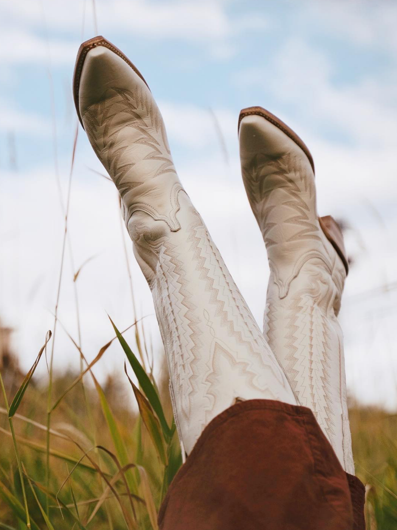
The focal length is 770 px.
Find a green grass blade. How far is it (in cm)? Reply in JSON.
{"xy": [144, 382], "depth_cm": 103.3}
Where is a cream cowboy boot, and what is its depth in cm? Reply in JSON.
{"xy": [172, 249], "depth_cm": 104.1}
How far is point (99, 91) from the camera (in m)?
1.175
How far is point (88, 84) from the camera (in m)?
1.165
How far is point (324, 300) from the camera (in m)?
1.202
